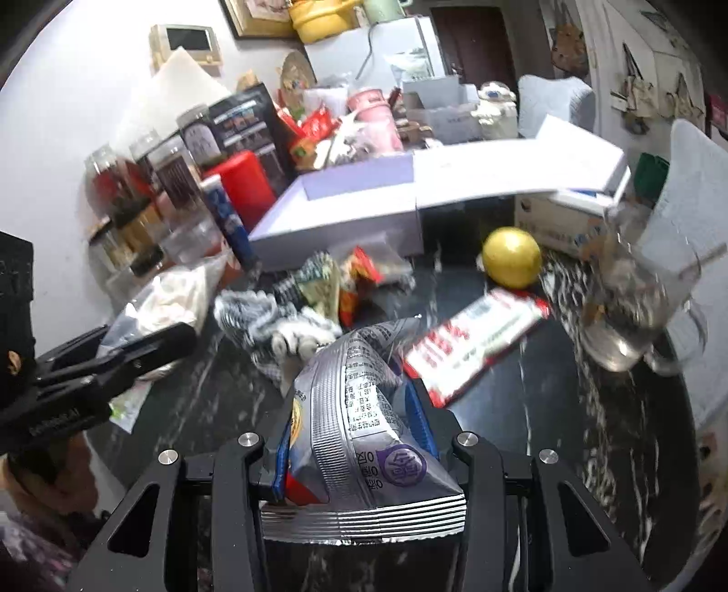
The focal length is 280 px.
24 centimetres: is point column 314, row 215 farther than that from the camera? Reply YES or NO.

YES.

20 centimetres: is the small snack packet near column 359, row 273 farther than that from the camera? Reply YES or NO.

YES.

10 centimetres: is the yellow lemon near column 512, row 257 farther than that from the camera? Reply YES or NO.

YES.

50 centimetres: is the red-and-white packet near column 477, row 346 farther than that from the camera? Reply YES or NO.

NO.

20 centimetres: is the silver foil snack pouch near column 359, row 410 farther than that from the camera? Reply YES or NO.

NO.

